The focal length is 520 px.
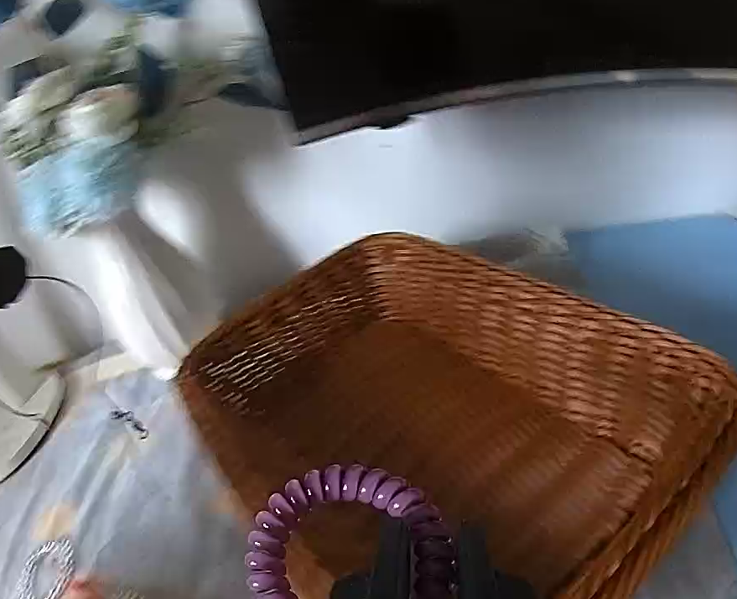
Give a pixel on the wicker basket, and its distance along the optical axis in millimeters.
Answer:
(475, 387), 297 millimeters

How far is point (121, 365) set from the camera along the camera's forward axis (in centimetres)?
48.7

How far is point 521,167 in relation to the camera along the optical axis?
0.423m

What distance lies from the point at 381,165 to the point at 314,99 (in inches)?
5.30

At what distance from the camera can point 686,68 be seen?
0.264m

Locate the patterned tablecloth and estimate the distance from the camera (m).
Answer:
(140, 463), 0.358 m

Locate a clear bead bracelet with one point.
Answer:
[42, 575]

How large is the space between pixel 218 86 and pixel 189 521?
324 mm

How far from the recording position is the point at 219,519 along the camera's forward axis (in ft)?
0.945

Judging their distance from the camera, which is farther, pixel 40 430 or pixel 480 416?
pixel 40 430

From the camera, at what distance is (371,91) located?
30.2 centimetres

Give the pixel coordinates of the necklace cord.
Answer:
[128, 421]

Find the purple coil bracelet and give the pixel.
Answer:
[350, 547]

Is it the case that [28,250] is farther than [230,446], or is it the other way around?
[28,250]

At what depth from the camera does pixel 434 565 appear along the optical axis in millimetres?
110

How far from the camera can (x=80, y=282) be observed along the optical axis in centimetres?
51.1

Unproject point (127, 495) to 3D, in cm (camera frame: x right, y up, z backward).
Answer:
(-18.4, -13.5, -33.4)

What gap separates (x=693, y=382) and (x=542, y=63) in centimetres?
20.5

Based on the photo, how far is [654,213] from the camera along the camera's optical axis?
0.428 meters

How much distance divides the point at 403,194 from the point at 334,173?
0.204 ft

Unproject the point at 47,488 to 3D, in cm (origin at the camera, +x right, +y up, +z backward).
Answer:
(-29.4, -14.9, -37.5)

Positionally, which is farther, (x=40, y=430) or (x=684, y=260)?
(x=40, y=430)
